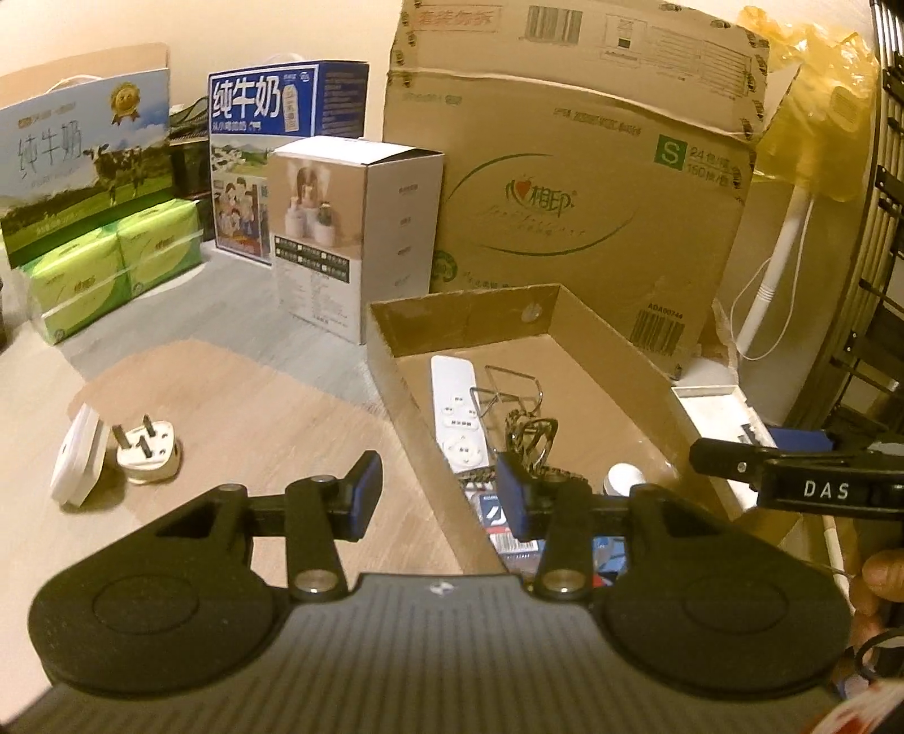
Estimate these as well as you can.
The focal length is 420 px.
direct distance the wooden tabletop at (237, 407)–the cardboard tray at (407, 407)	6.1 inches.
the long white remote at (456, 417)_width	1.3 inches.
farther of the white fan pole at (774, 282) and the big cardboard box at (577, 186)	The white fan pole.
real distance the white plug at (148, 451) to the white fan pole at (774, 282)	40.1 inches.
